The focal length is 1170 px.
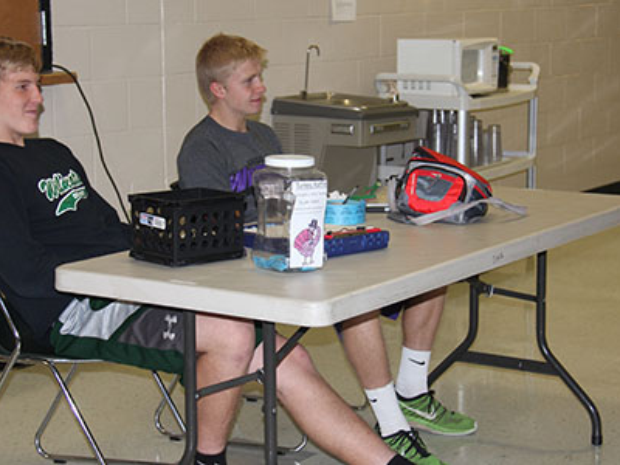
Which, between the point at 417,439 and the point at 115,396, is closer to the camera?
the point at 417,439

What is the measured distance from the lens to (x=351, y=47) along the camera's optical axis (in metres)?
5.06

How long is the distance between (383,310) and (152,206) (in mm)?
955

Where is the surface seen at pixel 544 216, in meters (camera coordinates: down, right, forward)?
(-0.04, 0.56, 2.78)

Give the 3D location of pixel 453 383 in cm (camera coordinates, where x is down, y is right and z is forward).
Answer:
(48, 46, 370)

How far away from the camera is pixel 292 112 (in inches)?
180

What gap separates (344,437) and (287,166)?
0.59 metres

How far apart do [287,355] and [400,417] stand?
0.59 meters

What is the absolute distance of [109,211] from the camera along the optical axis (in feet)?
9.80

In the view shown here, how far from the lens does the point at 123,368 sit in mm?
3904

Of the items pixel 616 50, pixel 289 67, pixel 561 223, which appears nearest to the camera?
pixel 561 223

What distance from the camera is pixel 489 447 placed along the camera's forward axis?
3.16 m

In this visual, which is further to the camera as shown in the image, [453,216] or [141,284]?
[453,216]

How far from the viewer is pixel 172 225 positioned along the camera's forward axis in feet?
7.11

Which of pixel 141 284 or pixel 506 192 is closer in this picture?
pixel 141 284

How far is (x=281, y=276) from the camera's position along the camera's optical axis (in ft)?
6.99

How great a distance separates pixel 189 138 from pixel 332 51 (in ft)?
6.16

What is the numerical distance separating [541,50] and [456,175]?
3.91 meters

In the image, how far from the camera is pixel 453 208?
2.65 meters

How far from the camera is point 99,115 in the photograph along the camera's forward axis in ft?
13.2

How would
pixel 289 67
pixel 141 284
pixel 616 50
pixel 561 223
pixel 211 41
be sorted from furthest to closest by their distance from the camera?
pixel 616 50 > pixel 289 67 > pixel 211 41 > pixel 561 223 > pixel 141 284

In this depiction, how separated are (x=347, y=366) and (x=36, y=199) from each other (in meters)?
1.48

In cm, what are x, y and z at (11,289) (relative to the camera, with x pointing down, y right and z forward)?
(12, -65, 256)
